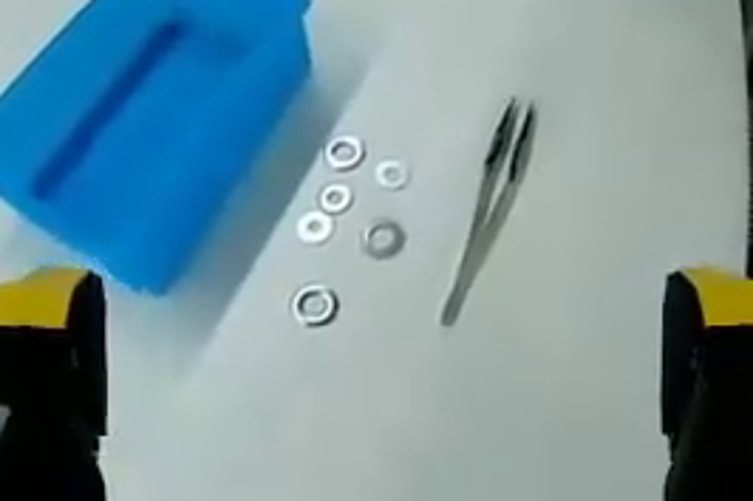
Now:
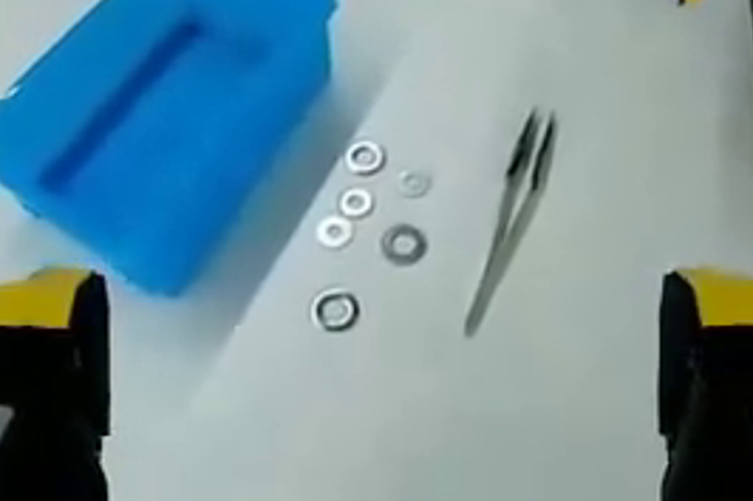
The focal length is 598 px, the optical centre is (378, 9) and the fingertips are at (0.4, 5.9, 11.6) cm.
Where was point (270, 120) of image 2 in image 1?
[250, 117]
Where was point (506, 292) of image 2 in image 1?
[485, 282]
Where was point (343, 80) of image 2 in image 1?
[324, 75]
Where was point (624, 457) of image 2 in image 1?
[611, 447]
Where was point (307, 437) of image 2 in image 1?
[290, 431]
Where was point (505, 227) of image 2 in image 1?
[483, 218]
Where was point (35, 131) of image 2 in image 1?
[24, 138]
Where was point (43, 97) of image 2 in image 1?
[31, 104]
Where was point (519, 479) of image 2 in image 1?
[502, 470]
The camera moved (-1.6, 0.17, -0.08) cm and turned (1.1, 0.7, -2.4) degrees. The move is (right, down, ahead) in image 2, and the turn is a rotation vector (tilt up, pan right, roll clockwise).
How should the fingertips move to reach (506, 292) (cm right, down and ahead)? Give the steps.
In image 1: (485, 282)
Lens distortion: too large to triangulate
Depth ~ 22.4 cm
Right of the camera ~ 5.3 cm
Down from the camera ~ 11.8 cm
From the fingertips = (right, down, depth) - fingertips = (5.3, 11.8, 22.4) - (0.4, 5.9, 11.6) = (4.9, 5.9, 10.8) cm
Is that point where the fingertips would close? no
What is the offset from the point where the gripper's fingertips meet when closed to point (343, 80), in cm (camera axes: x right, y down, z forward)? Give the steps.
In image 1: (324, 75)
Lens distortion: small
Without the rotation = (324, 75) rotated by (-1.1, -0.7, 2.4) degrees = (314, 84)
Parallax in x = 314 - 343 = -29 px
Pixels from centre = 314 - 378 = -64 px
Depth = (focal length * move right - pixels from centre * move ahead) / parallax = (598 * (-1.6) - (-64) * (-0.08)) / (-29) = (-956.8 - 5.12) / (-29) = -961.92 / (-29) = 33.2 cm
Right of the camera = (x - centre x) * depth / focal length = (343 - 378) * 33.2 / 598 = -1.9 cm
Down from the camera = (y - centre y) * depth / focal length = (80 - 9) * 33.2 / 598 = 3.9 cm
From the fingertips = (right, down, depth) - fingertips = (-1.9, 3.9, 33.2) - (0.4, 5.9, 11.6) = (-2.3, -2.0, 21.6) cm
Is that point where the fingertips would close? no
